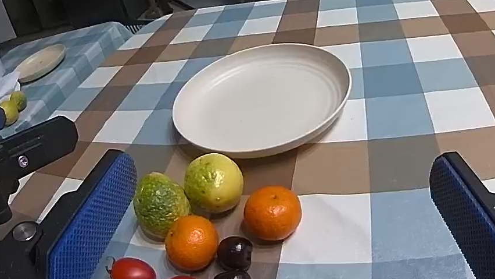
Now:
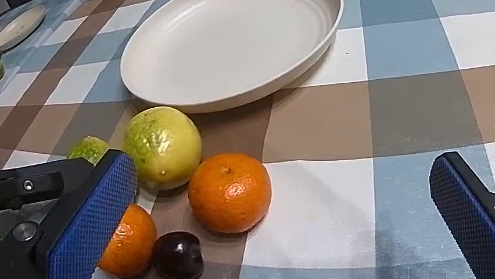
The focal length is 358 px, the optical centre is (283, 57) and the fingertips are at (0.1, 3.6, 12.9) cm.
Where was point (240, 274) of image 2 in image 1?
[278, 269]
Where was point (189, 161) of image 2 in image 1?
[235, 192]
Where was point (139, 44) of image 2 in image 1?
[185, 101]
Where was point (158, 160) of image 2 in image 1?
[214, 190]
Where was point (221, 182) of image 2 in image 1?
[270, 204]
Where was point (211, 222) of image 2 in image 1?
[261, 232]
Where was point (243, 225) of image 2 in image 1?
[282, 234]
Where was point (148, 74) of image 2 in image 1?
[197, 125]
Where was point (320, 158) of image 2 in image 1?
[333, 193]
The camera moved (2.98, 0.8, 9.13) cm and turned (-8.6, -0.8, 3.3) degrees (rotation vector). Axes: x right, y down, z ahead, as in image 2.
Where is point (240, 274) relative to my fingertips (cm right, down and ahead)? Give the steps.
Same point in image 1: (278, 269)
Lens distortion: too large to triangulate
Estimated depth ≈ 15.8 cm
Right of the camera ≈ -2.2 cm
Down from the camera ≈ 11.1 cm
Offset = (right, down, depth) − fingertips = (-2.2, 11.1, 15.8) − (0.1, 3.6, 12.9) = (-2.3, 7.5, 2.9) cm
Would closing now pinch that exact spot? no
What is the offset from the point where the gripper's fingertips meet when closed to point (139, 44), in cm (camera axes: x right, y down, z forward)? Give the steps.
Same point in image 1: (185, 101)
Lens distortion: too large to triangulate
Estimated depth ≈ 33.1 cm
Right of the camera ≈ -14.2 cm
Down from the camera ≈ -1.2 cm
Offset = (right, down, depth) − fingertips = (-14.2, -1.2, 33.1) − (0.1, 3.6, 12.9) = (-14.3, -4.8, 20.2) cm
Would closing now pinch that exact spot? no
